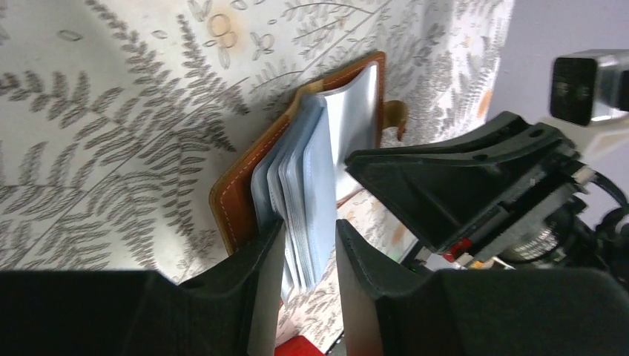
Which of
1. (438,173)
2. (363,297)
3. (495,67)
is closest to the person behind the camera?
(363,297)

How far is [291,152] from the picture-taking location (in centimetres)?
13.9

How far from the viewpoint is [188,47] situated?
0.385 feet

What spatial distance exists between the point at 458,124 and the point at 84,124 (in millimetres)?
386

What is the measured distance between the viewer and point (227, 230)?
139 millimetres

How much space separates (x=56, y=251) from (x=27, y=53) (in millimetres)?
66

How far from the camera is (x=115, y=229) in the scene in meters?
0.125

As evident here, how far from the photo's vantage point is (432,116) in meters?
0.318

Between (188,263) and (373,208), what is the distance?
0.610 feet

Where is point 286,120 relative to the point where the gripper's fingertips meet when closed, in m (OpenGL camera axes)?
(-0.012, 0.049, -0.008)

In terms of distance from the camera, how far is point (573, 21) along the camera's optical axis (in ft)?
1.304

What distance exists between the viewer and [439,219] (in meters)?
0.204

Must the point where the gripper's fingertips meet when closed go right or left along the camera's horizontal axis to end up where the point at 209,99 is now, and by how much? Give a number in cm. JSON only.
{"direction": "left", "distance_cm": 4.2}

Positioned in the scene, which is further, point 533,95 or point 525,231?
point 533,95

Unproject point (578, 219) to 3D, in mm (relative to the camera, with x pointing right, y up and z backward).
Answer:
(177, -25, -213)

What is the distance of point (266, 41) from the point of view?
0.463 feet

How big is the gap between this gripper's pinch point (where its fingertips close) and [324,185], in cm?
3.1

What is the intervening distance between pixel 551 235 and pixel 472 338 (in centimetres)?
22.0

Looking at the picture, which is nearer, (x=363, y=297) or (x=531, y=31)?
(x=363, y=297)

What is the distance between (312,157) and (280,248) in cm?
4.8

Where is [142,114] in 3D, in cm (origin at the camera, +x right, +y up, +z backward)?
(-6.3, 2.4, -11.5)

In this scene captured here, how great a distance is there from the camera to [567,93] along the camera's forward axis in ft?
0.673

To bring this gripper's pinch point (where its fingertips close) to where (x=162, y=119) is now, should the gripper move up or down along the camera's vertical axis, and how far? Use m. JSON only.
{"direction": "up", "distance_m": 0.043}

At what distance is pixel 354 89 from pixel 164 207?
0.406ft

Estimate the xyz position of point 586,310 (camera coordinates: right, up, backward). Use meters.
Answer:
(0.027, -0.013, -0.032)

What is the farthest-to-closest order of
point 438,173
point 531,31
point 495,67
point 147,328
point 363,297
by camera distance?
1. point 531,31
2. point 495,67
3. point 438,173
4. point 363,297
5. point 147,328

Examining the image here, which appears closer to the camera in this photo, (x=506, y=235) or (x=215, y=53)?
(x=215, y=53)
